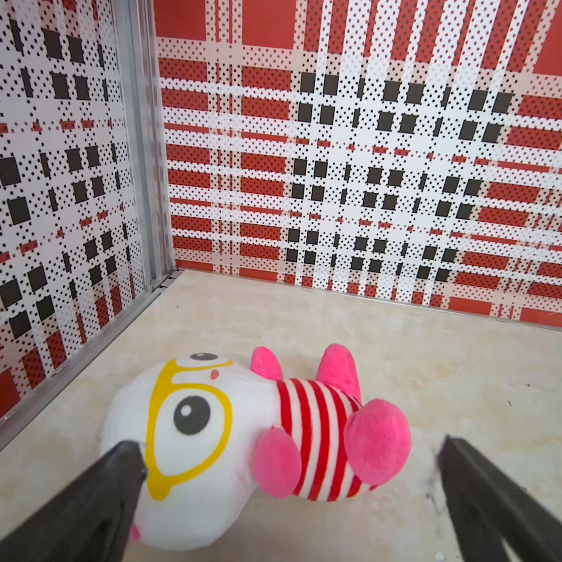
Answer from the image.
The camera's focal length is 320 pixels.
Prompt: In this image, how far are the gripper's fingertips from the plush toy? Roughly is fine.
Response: 4 in

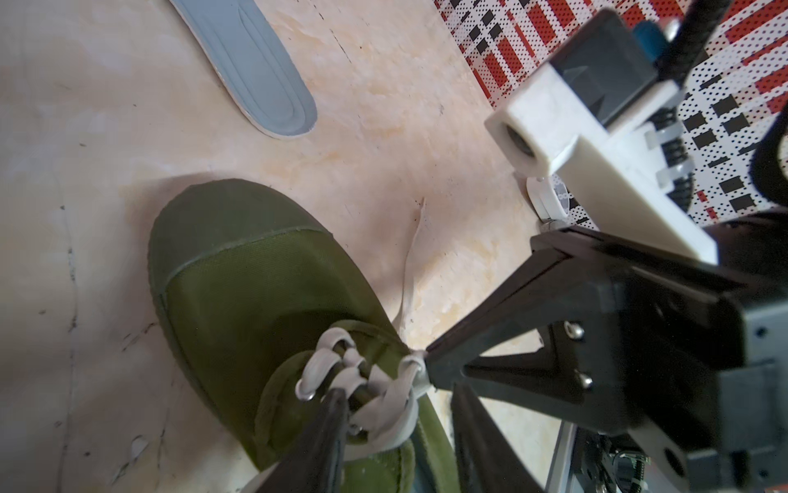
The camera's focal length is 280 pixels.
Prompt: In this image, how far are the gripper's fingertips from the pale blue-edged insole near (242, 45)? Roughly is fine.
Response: 10 in

